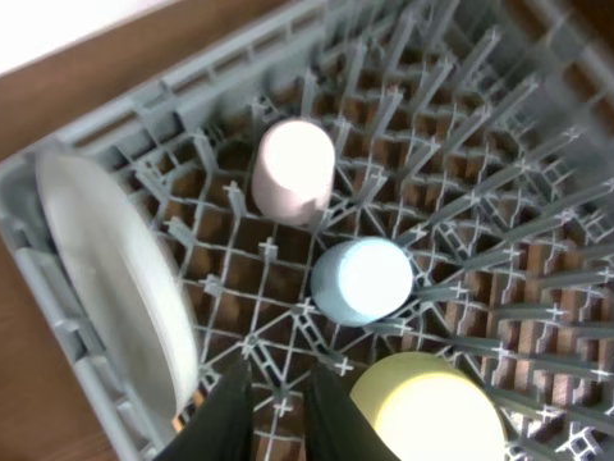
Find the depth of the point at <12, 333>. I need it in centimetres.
about 37.4 cm
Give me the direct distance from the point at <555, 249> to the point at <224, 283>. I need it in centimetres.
about 32.6 cm
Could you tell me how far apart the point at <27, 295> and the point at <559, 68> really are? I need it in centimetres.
about 55.2 cm
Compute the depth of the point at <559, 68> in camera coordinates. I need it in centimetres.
about 40.4 cm
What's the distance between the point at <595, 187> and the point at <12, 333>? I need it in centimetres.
about 57.0 cm
